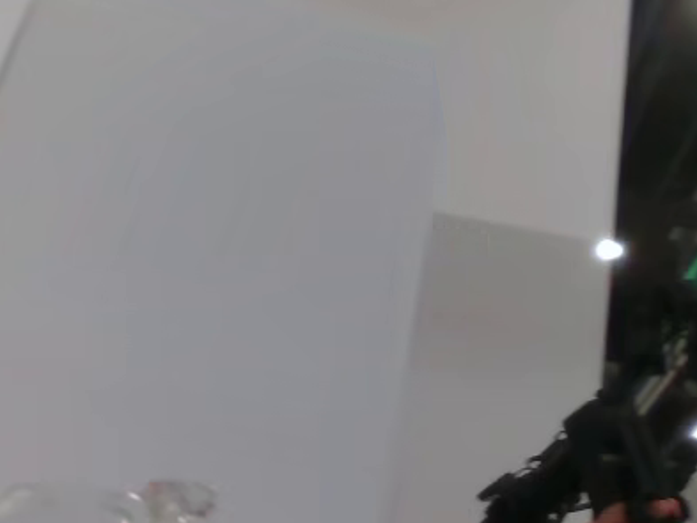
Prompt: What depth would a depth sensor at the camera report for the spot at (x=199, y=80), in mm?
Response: Approx. 1023mm.

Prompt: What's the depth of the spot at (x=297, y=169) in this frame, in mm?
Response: Approx. 1001mm.

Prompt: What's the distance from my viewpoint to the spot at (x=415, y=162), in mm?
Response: Approx. 1027mm.

